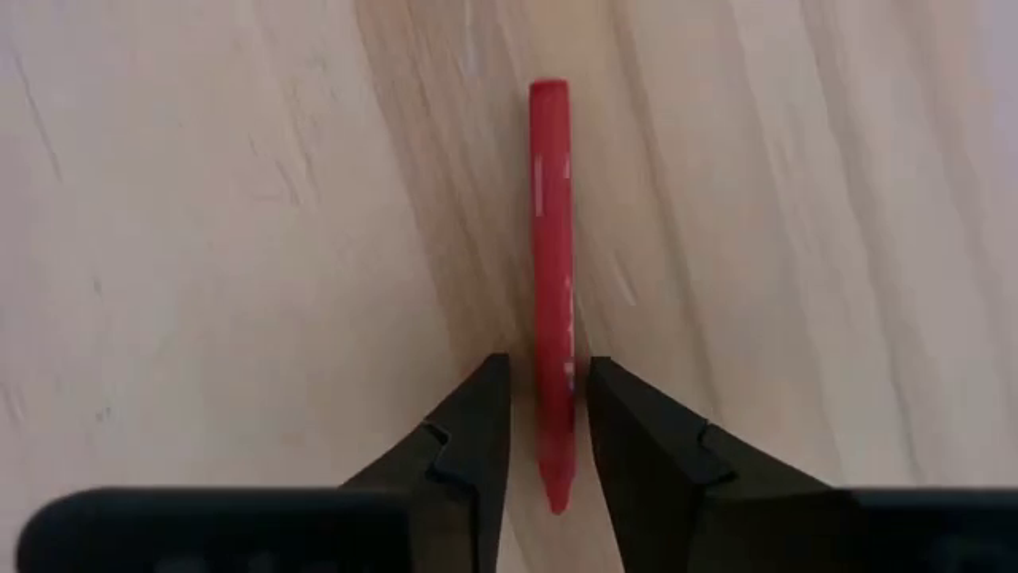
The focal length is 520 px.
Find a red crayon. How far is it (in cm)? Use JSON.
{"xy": [551, 271], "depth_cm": 9.6}
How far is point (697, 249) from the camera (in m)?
0.100
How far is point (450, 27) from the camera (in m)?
0.095
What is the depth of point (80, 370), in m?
0.103
